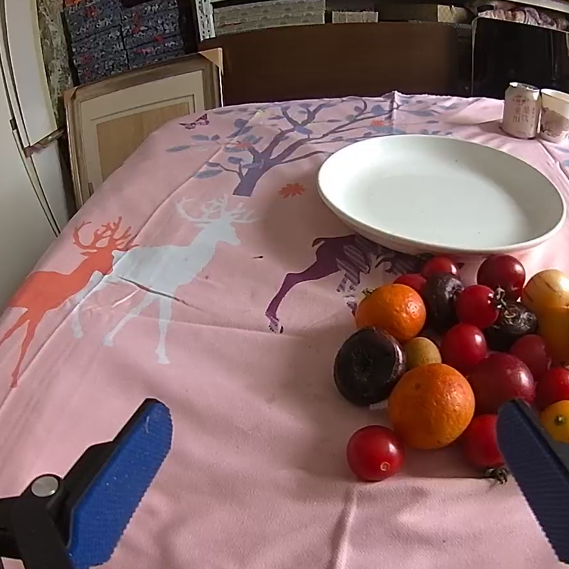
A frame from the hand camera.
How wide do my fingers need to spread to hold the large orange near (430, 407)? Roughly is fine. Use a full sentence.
The real width of the large orange near (430, 407) is roughly 4 cm.

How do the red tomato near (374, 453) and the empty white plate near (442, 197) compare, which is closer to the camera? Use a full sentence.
Of the red tomato near (374, 453) and the empty white plate near (442, 197), nearest the camera position is the red tomato.

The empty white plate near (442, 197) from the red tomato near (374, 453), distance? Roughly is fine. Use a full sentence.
Measured in 3D, the distance from the empty white plate near (442, 197) to the red tomato near (374, 453) is 31 cm.

